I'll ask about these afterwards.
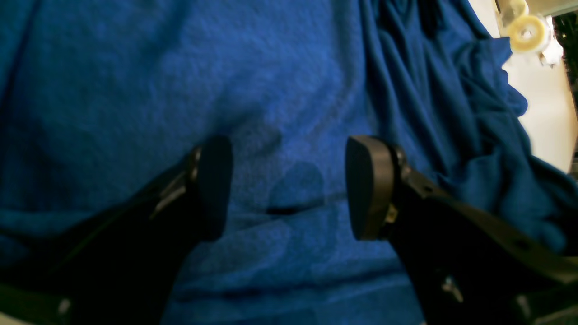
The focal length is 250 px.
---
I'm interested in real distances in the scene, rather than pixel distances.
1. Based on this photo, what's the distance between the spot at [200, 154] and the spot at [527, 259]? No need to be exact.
~9 cm.
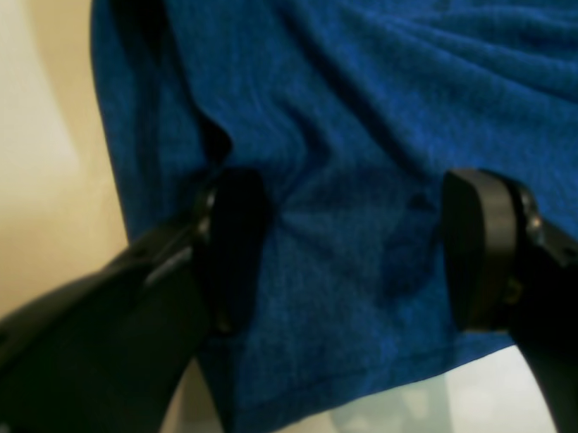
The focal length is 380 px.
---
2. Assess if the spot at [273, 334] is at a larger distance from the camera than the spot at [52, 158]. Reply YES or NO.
NO.
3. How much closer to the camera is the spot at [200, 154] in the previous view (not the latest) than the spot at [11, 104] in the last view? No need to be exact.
5 cm.
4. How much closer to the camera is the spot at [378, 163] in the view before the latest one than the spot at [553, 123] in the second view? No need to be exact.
4 cm.
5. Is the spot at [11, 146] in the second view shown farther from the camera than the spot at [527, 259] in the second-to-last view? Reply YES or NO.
YES.
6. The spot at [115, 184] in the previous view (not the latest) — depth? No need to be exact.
~13 cm.
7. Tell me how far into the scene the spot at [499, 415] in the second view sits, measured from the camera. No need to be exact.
~12 cm.
